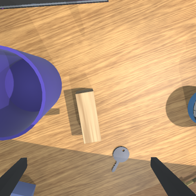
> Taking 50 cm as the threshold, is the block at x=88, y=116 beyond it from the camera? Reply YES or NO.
NO
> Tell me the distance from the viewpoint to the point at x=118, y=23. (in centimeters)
The camera is 26.6 cm from the point at x=118, y=23.
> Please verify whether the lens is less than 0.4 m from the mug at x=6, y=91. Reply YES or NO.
YES
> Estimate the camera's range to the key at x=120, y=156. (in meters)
About 0.295 m.
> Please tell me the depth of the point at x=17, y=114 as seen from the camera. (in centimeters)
Roughly 24.5 cm.
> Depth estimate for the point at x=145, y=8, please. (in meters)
The point at x=145, y=8 sits about 0.266 m away.
